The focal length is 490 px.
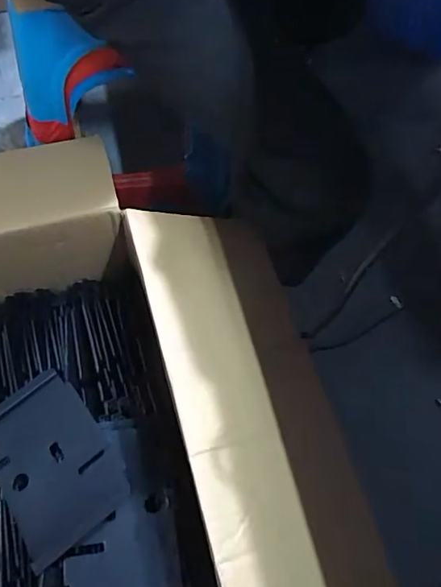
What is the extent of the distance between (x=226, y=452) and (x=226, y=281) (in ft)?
0.602

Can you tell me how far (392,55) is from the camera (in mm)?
1188

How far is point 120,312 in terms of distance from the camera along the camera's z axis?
0.627m

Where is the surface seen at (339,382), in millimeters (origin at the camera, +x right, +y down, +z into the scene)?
(231, 173, 1016)

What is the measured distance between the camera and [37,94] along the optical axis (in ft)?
2.173

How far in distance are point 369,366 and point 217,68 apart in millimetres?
715

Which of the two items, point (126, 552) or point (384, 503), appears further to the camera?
point (384, 503)

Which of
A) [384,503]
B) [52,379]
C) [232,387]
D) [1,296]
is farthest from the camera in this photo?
[384,503]

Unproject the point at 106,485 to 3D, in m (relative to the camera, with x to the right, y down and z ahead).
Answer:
(-0.128, 0.212, 0.544)

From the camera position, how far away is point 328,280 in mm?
1034

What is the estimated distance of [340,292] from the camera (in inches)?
40.21

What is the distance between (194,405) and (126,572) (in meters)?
0.218

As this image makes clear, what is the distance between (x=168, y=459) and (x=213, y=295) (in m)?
0.212

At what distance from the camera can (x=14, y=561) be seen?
0.533 m

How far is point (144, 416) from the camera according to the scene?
23.51 inches

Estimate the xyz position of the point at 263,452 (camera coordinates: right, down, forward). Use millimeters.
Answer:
(37, 147, 473)

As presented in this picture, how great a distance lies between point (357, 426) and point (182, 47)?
76.8 cm

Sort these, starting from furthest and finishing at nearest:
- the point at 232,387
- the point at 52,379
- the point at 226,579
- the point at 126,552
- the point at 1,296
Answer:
the point at 1,296
the point at 52,379
the point at 126,552
the point at 232,387
the point at 226,579

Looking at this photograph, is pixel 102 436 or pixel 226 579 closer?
pixel 226 579

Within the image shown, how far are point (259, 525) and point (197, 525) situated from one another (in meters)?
0.155

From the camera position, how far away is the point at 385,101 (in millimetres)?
1181

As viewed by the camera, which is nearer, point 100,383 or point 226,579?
point 226,579

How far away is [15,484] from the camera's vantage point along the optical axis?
534 millimetres
